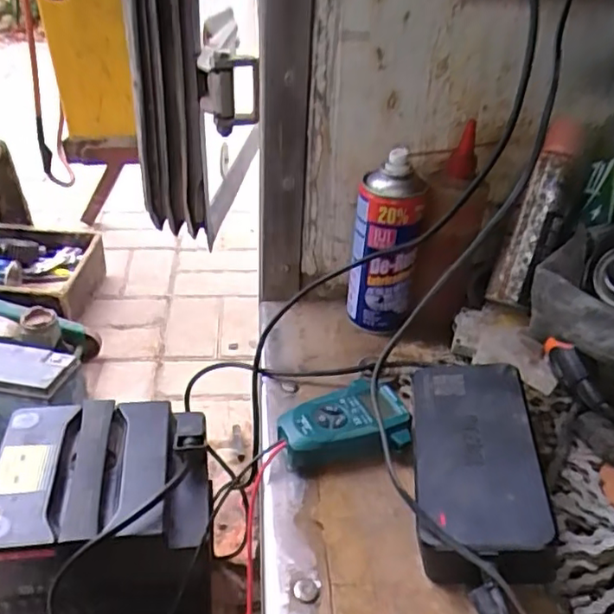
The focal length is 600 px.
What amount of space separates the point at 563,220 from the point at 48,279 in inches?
37.70

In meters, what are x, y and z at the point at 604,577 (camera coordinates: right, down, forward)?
(0.200, 0.181, 0.403)

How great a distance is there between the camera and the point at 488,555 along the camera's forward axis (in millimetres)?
369

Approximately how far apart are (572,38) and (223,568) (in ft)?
2.234

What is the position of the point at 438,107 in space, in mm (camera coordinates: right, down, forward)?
(125, -190, 573)

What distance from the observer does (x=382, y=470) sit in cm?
47.6

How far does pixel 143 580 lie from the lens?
52.0 centimetres

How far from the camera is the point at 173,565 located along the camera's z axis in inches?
19.78

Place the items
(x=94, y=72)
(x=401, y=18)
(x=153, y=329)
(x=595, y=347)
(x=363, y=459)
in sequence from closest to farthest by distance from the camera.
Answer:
(x=595, y=347) < (x=363, y=459) < (x=401, y=18) < (x=94, y=72) < (x=153, y=329)

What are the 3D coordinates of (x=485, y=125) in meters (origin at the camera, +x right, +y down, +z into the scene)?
(0.172, -0.174, 0.579)

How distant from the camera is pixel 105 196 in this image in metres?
1.508

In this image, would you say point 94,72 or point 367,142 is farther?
point 94,72

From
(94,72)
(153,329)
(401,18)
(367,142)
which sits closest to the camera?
(401,18)

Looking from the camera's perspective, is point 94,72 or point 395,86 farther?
point 94,72

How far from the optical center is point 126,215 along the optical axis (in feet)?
4.969

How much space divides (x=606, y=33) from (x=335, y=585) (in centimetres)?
51.0

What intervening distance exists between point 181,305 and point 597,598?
96.4cm

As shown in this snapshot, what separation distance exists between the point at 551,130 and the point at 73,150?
0.708 m

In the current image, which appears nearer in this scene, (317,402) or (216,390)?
(317,402)

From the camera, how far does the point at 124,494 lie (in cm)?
52.1

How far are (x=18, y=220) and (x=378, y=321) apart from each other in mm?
933

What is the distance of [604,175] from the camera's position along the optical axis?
0.556 m

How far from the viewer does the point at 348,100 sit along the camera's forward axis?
56.9 cm
